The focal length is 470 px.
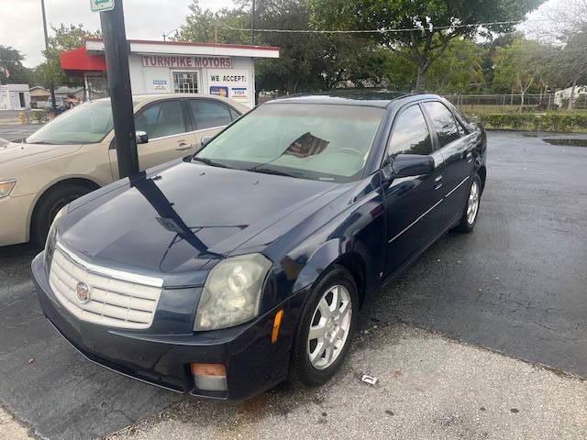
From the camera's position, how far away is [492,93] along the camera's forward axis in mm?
59312

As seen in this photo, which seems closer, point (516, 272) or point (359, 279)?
point (359, 279)

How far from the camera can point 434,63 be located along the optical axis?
35625 millimetres

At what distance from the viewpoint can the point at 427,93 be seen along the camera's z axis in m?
4.57

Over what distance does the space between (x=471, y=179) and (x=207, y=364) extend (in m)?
3.78

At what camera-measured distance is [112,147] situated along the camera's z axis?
5.15 metres

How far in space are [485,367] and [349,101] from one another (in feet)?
7.12

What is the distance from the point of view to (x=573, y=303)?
12.0 feet

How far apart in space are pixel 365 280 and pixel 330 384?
656 mm

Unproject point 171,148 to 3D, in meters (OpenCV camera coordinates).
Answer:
(-1.47, -0.87, 5.73)

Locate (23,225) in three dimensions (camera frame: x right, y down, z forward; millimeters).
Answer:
(-2521, 47, 4414)

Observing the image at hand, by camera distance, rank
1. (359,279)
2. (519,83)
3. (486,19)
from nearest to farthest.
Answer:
(359,279) < (486,19) < (519,83)

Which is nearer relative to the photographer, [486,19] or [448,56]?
[486,19]

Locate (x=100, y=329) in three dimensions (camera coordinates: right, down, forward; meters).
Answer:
(-0.91, 0.52, 2.24)

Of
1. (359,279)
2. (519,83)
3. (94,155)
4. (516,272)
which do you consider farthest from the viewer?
(519,83)

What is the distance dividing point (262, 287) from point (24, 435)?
1.42 m

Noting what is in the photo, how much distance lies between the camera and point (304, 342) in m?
2.42

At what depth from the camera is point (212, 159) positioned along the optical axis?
145 inches

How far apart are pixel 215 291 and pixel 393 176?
1622 millimetres

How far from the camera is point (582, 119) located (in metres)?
18.3

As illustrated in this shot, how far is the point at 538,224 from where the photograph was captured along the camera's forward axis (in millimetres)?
5664

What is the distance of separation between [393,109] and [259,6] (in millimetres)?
31528

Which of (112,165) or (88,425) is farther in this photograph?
(112,165)
